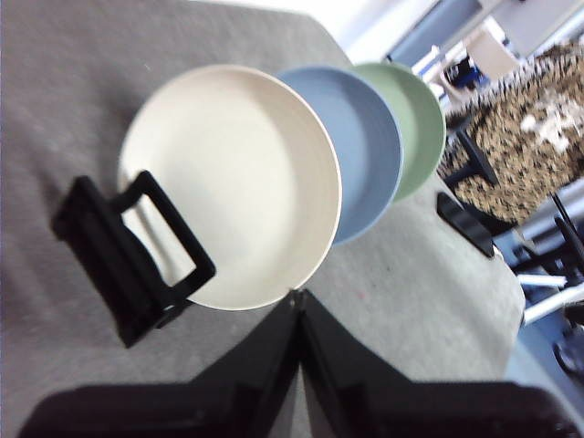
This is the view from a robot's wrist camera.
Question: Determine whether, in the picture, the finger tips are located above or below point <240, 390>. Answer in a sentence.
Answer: The finger tips appear above point <240, 390> in the picture.

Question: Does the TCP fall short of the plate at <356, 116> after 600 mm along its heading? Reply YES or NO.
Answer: NO

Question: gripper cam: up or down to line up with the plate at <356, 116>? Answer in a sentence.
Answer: To line up on the plate at <356, 116>, the camera view shows the gripper should go up.

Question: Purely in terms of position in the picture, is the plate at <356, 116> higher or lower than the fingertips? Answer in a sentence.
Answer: In the picture, the plate at <356, 116> appears higher than the fingertips.

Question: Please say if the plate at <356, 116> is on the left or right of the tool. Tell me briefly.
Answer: The plate at <356, 116> lies to the gripper's right.

